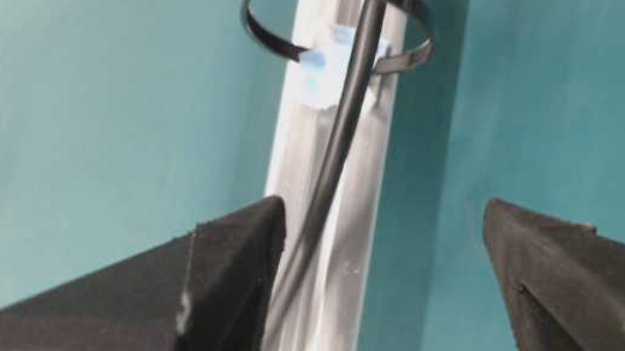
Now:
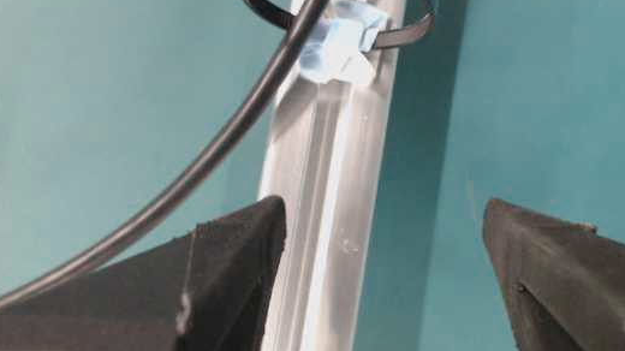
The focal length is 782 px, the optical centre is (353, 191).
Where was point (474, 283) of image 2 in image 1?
[474, 301]
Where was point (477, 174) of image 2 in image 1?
[477, 195]
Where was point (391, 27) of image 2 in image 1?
[390, 53]
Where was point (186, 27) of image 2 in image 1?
[193, 53]
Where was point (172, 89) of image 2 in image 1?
[179, 114]
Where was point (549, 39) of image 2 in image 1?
[547, 61]
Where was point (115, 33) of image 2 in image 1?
[124, 60]
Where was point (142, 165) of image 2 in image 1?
[150, 188]
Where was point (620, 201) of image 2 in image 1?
[618, 219]
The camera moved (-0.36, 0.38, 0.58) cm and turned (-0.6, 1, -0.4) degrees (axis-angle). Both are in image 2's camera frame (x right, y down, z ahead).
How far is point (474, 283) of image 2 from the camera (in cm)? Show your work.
In image 1: (474, 301)
Lens distortion: small
With the camera's turn undone = (474, 301) rotated by (0.6, -1, 0.4) degrees = (459, 293)
Disparity in x = 459 - 474 = -15 px
Pixels from centre = 459 - 353 = 106 px
Depth = (focal length * move right - pixels from centre * move ahead) / disparity = (782 * (-0.36) - 106 * 0.58) / (-15) = (-281.52 - 61.48) / (-15) = -343 / (-15) = 22.9 cm
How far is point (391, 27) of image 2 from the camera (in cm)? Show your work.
In image 1: (390, 53)
Lens distortion: small
With the camera's turn undone = (390, 53) rotated by (0.6, -1, 0.4) degrees = (377, 45)
Disparity in y = 45 - 27 = 18 px
Pixels from centre = 45 - 191 = -146 px
Depth = (focal length * move down - pixels from centre * move ahead) / disparity = (782 * 0.38 - (-146) * 0.58) / 18 = (297.16 - (-84.68)) / 18 = 381.84 / 18 = 21.2 cm
